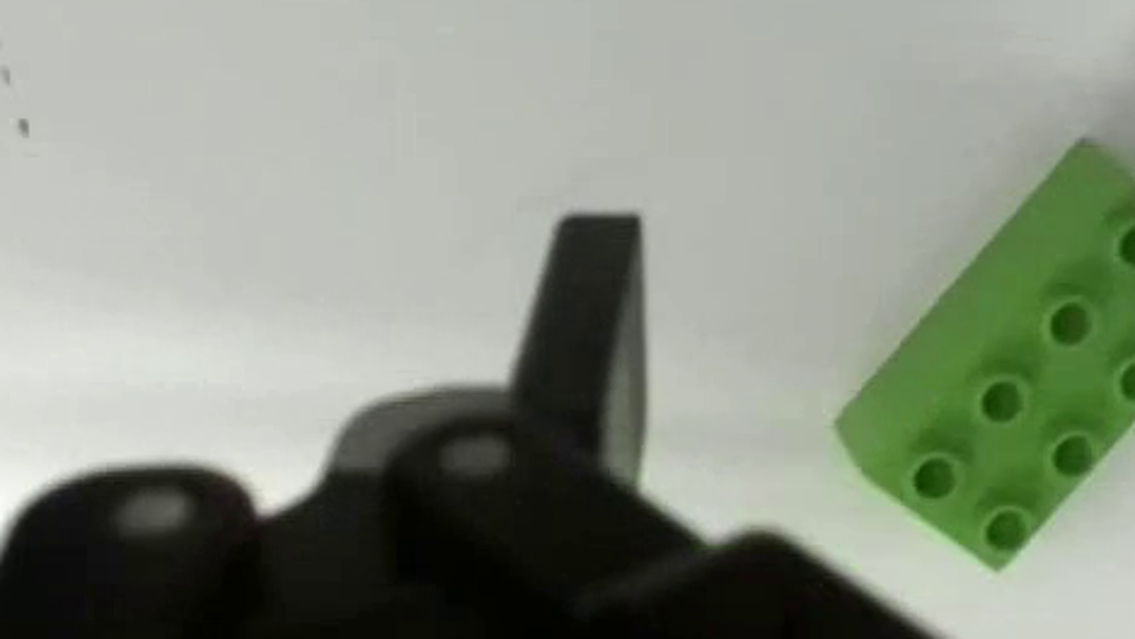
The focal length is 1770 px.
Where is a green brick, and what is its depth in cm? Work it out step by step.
Position in the image: (1034, 373)
Endpoints: (953, 281), (1127, 431)
Apparent size = sqrt((1127 - 953)^2 + (431 - 281)^2) = 230 px
Physical size: about 3.8 cm
Depth = focal length * physical size / apparent size = 1770 * 3.8 / 230 = 29.2 cm
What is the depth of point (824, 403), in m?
0.305
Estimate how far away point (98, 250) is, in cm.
27.2
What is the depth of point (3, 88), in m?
0.262
